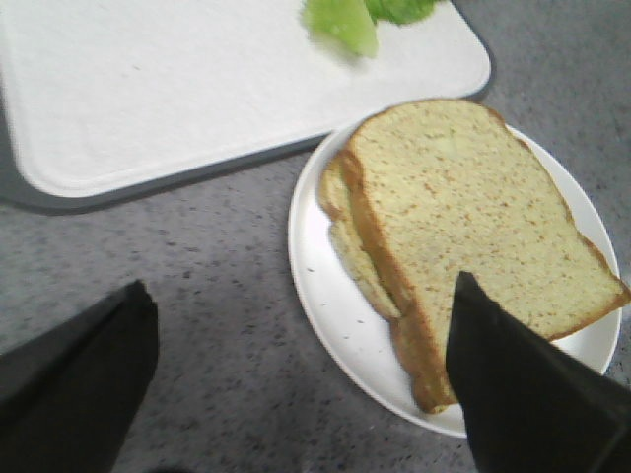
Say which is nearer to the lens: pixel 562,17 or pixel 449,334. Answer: Pixel 449,334, I think.
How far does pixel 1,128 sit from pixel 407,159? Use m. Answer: Roughly 0.202 m in a straight line.
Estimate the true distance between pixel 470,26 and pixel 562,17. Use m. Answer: roughly 0.095 m
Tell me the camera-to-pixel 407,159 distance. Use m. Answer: 0.245 m.
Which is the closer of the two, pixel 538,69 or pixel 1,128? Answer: Pixel 1,128 is closest.
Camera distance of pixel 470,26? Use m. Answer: Maybe 0.372 m.
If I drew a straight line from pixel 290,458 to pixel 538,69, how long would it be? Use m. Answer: Around 0.319 m.
